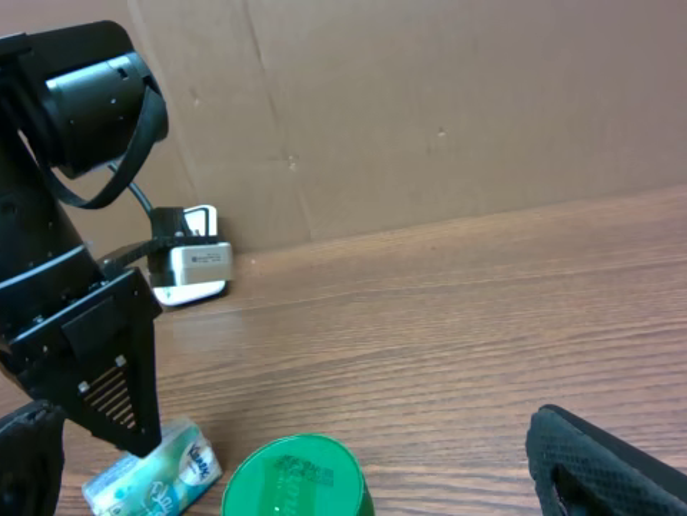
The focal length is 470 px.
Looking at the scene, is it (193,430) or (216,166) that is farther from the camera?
(216,166)

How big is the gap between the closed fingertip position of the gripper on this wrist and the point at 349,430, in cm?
25.6

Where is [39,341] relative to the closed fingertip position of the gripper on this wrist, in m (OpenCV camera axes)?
(-0.127, 0.003, 0.100)

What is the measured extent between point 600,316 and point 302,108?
15.49 inches

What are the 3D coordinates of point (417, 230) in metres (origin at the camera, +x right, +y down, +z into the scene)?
(0.094, -0.036, 0.615)

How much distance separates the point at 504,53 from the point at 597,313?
301 mm

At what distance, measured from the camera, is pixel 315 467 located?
21.1cm

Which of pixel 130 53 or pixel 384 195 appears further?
pixel 384 195

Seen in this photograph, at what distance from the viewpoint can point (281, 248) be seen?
664 millimetres

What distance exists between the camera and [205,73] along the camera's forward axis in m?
0.567

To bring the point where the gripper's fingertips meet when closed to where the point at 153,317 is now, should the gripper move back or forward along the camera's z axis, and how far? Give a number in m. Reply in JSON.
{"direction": "forward", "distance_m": 0.135}

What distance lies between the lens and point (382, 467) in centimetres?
30.2

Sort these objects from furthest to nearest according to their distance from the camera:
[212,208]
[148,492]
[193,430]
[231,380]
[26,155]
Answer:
[212,208]
[231,380]
[193,430]
[148,492]
[26,155]

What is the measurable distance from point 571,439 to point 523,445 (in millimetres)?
241

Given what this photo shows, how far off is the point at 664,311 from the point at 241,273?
0.455 m

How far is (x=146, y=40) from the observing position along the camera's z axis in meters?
0.555

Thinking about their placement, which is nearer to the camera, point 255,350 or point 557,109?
point 255,350

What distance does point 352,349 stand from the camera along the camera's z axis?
0.420 m

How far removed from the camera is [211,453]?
0.304m

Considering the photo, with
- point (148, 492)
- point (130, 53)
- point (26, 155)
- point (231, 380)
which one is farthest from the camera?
point (231, 380)

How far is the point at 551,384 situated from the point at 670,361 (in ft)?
0.259

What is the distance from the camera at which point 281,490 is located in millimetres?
203

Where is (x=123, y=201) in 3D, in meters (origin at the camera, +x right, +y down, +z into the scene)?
(-0.331, -0.085, 0.672)

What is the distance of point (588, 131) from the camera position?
553 mm

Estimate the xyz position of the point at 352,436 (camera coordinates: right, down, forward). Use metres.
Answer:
(0.006, 0.126, 0.330)

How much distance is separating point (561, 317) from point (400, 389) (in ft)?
0.491

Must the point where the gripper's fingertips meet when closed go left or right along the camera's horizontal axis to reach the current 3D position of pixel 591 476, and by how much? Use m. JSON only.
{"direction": "right", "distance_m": 0.048}
